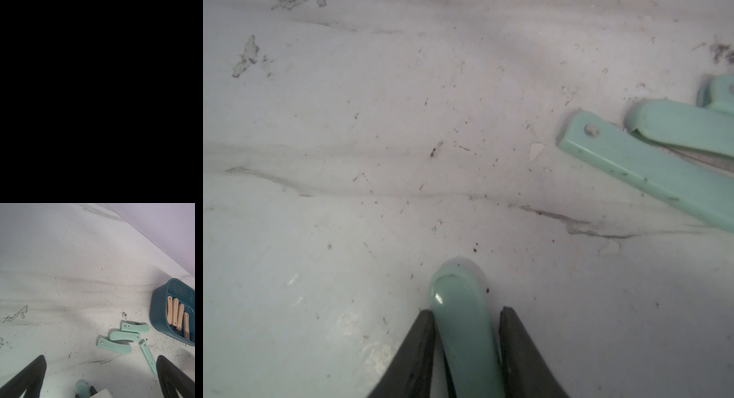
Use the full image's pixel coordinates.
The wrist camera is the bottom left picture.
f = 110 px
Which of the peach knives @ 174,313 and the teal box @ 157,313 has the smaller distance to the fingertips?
The teal box
